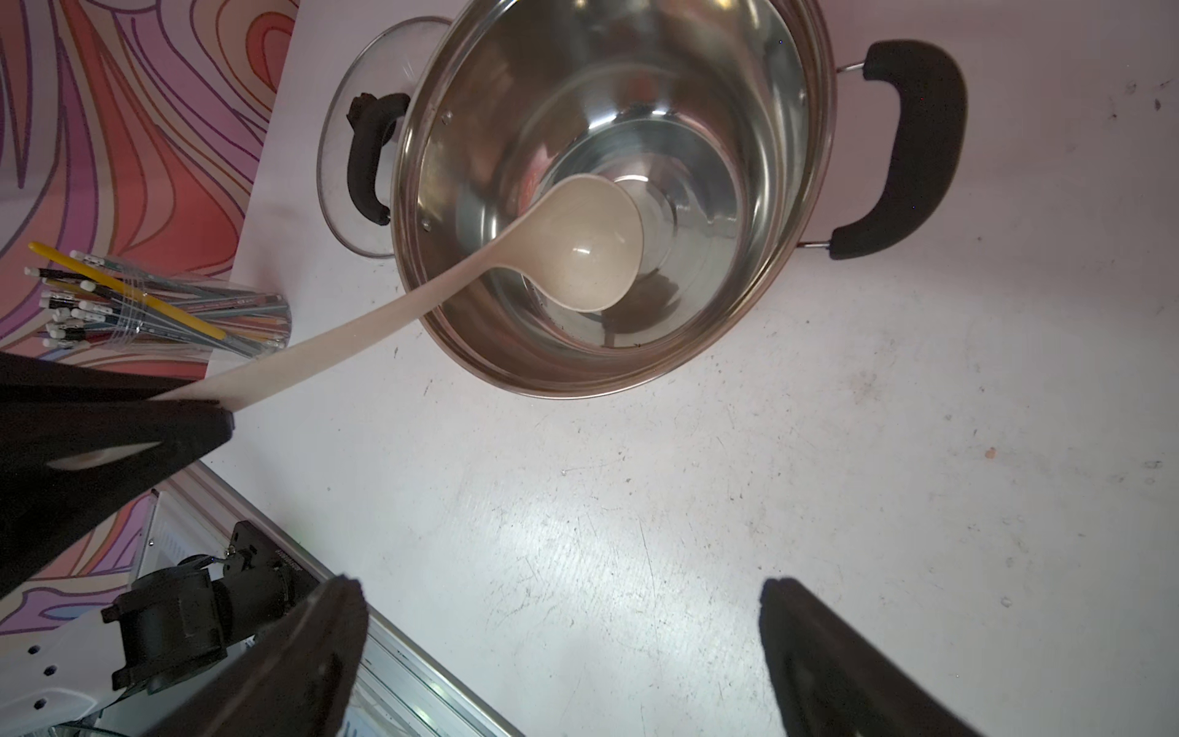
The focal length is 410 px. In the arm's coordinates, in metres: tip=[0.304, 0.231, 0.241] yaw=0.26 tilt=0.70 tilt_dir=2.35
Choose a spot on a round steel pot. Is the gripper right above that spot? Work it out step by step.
Round steel pot: pixel (677, 98)
Where the gripper would land: (690, 480)
Offset right in the image: about 0.001 m
Offset up in the image: about 0.261 m
Image right, in the arm's axes = (cos(yaw), sin(yaw)) = (cos(0.26), sin(0.26)) = (0.966, 0.257)
Image up, in the arm's axes = (-sin(yaw), cos(yaw)) = (-0.257, 0.966)
Move = offset right * image right + offset up * image up = 0.001 * (0.966, 0.257) + 0.261 * (-0.257, 0.966) = (-0.066, 0.252) m
Target = tip + move = (0.304, 0.231) + (-0.066, 0.252) = (0.238, 0.483) m
Distance to move = sqrt((-0.066)^2 + 0.252^2) = 0.260 m
Lined up (within 0.02 m)? 0.260 >= 0.02, so no
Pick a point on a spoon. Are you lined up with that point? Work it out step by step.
Spoon: pixel (571, 244)
Where the gripper would land: (690, 480)
Offset right in the image: about -0.063 m
Offset up in the image: about 0.147 m
Image right, in the arm's axes = (cos(yaw), sin(yaw)) = (cos(0.26), sin(0.26)) = (0.966, 0.257)
Image up, in the arm's axes = (-sin(yaw), cos(yaw)) = (-0.257, 0.966)
Move = offset right * image right + offset up * image up = -0.063 * (0.966, 0.257) + 0.147 * (-0.257, 0.966) = (-0.099, 0.126) m
Target = tip + move = (0.304, 0.231) + (-0.099, 0.126) = (0.205, 0.357) m
Distance to move = sqrt((-0.099)^2 + 0.126^2) = 0.160 m
Lined up (within 0.02 m)? 0.160 >= 0.02, so no
